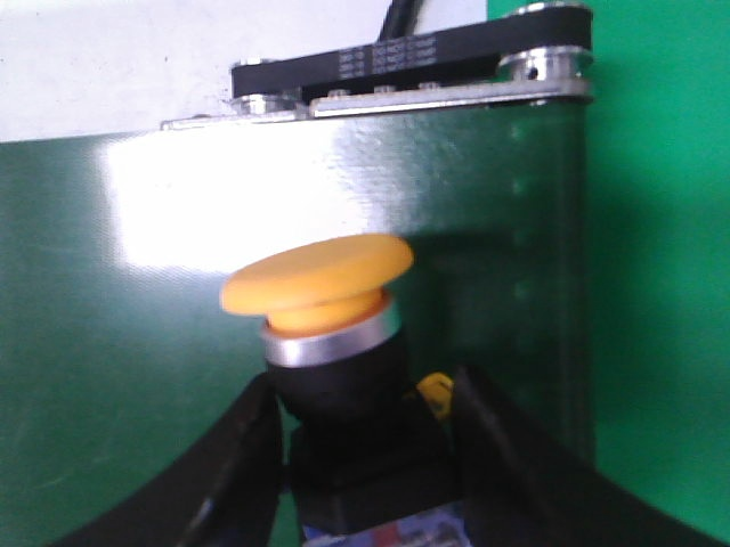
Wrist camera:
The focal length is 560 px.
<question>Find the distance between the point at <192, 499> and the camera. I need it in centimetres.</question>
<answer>7.1 cm</answer>
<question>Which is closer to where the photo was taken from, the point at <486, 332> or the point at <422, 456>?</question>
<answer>The point at <422, 456></answer>
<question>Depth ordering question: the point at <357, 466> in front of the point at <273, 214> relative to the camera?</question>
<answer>Yep</answer>
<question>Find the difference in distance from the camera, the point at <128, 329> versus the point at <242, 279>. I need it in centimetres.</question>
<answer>7.7 cm</answer>
